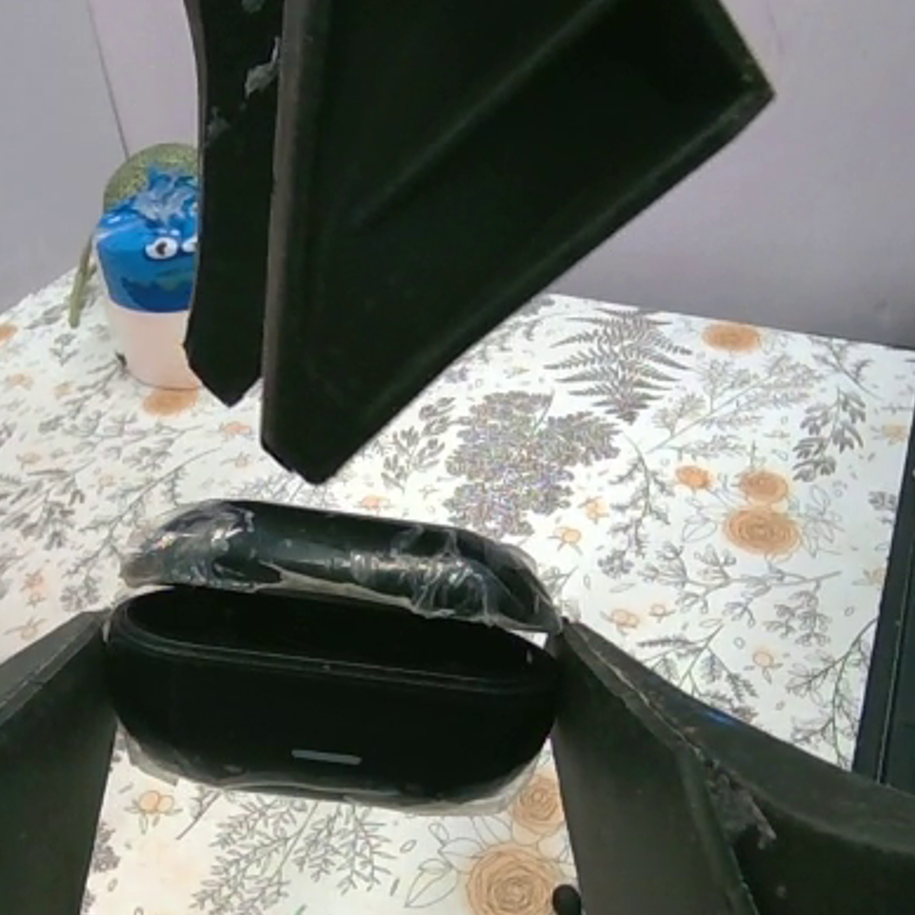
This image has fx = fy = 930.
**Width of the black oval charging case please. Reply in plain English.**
To fit around the black oval charging case, the fingers should spread 40 millimeters.

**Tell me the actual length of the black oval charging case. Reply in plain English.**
The actual length of the black oval charging case is close to 63 millimeters.

